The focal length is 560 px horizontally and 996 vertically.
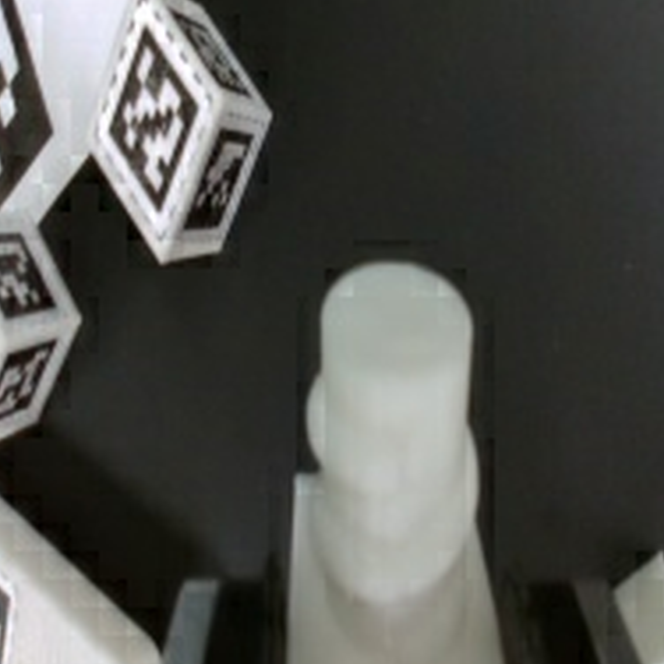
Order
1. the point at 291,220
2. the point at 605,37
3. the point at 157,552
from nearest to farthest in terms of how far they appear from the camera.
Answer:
1. the point at 605,37
2. the point at 291,220
3. the point at 157,552

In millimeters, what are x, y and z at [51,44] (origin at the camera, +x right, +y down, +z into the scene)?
(-93, -54, 190)

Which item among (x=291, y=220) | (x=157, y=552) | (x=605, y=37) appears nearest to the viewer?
(x=605, y=37)

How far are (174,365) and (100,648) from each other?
53mm

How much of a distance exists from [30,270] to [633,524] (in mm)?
186

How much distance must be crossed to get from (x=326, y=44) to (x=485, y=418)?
0.075 meters

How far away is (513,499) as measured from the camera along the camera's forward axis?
0.501 ft

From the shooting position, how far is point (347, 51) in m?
0.159

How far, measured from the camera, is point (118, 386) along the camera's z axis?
191 mm

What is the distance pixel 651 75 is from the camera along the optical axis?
0.136 metres

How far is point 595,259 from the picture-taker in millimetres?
142

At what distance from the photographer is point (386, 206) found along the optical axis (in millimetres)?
159

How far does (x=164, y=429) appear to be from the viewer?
7.34 inches

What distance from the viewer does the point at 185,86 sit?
14.2 cm

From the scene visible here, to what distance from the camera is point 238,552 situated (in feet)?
0.594

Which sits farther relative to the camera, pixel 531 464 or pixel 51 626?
pixel 51 626

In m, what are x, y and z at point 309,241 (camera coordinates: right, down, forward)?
(-0.007, -0.015, 0.167)

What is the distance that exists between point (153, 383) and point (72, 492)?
1.60 inches

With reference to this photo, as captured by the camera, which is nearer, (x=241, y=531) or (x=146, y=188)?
(x=146, y=188)

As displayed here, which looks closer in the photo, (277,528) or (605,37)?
(605,37)

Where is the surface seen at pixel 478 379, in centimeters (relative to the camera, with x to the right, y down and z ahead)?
(4.1, 0.7, 15.3)

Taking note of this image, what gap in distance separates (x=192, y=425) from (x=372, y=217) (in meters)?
0.071
